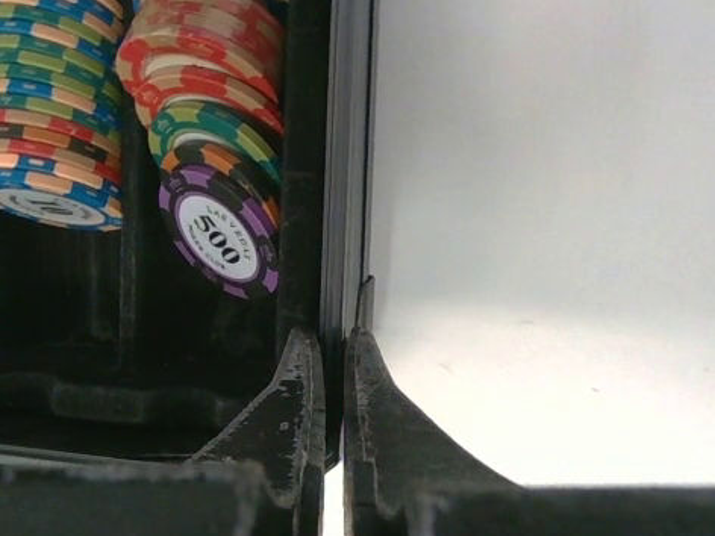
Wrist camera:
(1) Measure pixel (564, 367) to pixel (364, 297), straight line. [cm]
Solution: Around 5.9 cm
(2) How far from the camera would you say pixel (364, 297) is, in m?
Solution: Around 0.174 m
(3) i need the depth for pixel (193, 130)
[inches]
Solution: Around 6.0 in
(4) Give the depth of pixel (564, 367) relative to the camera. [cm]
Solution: Around 18.1 cm
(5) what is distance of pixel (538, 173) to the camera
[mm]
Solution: Around 177 mm
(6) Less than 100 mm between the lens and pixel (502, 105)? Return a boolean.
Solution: False
